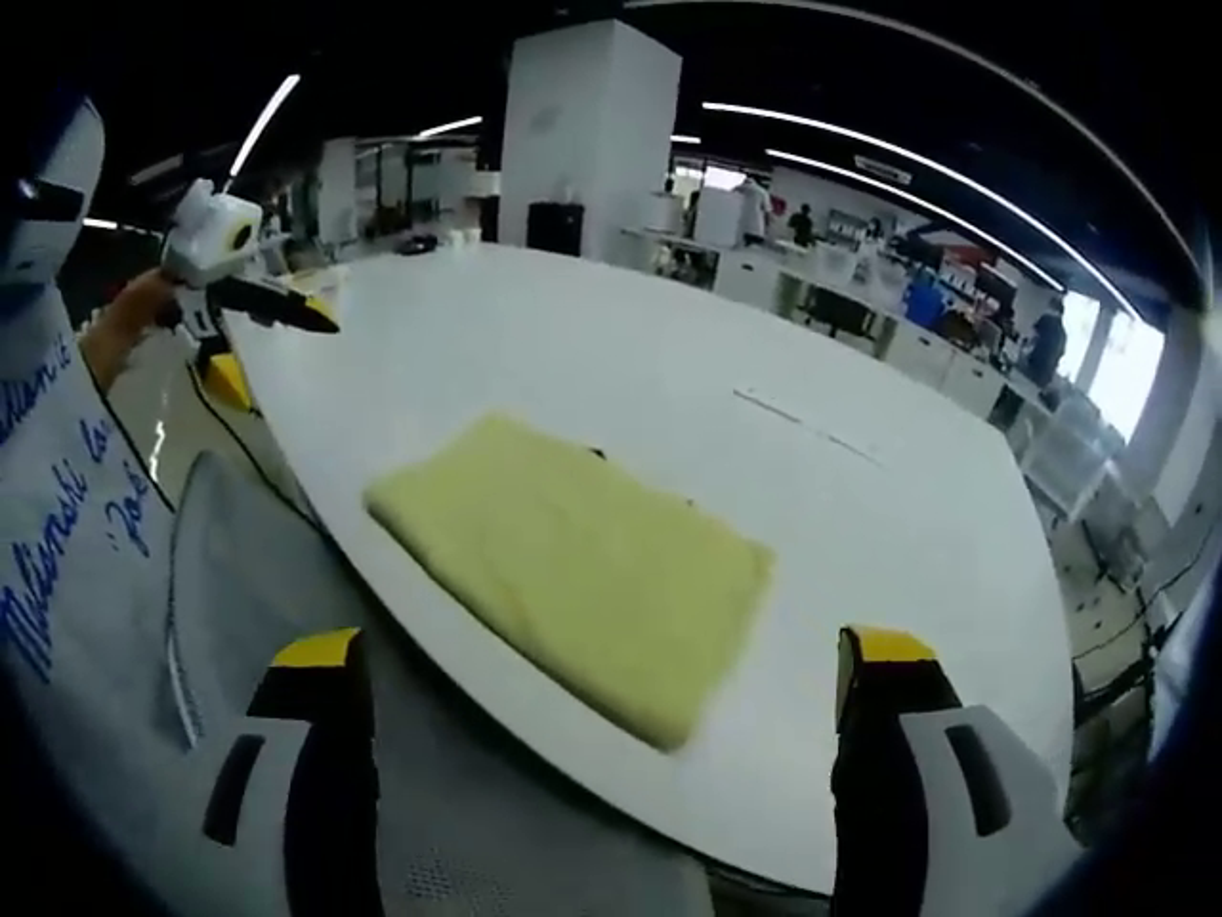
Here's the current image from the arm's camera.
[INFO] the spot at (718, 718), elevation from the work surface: 0 millimeters
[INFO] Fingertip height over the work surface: 165 millimeters
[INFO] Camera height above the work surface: 286 millimeters
